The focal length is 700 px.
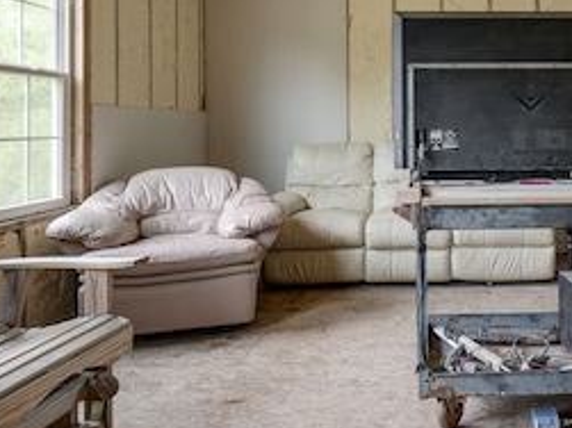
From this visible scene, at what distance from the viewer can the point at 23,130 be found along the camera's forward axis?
151 inches

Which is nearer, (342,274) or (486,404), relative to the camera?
(486,404)

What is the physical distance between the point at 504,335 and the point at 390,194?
231 centimetres

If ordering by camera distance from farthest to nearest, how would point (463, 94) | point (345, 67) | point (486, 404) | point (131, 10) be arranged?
point (345, 67) > point (131, 10) > point (486, 404) > point (463, 94)

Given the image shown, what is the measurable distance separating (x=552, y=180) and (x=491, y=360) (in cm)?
69

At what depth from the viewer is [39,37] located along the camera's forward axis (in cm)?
390

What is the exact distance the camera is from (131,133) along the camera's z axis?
4.62 meters

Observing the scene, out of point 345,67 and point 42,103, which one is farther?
point 345,67

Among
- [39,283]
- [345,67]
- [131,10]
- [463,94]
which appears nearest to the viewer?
[463,94]

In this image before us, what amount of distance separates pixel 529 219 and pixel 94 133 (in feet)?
9.28

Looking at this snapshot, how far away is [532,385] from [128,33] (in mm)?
3336

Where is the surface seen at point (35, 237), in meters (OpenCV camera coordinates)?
(-1.14, 0.08, 3.74)

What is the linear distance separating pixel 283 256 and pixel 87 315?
2.17 metres

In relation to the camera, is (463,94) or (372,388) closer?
(463,94)

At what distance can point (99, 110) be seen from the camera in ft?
14.0

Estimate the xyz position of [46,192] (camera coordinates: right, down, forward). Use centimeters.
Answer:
(-120, -14, 407)

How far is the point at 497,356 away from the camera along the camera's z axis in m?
2.46

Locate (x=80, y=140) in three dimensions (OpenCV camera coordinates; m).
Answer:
(-1.07, -0.43, 4.14)

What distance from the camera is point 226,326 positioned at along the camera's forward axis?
12.7 ft

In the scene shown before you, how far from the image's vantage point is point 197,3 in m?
5.53

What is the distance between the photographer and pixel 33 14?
383 centimetres

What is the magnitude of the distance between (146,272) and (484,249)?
79.8 inches

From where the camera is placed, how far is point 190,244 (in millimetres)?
3746
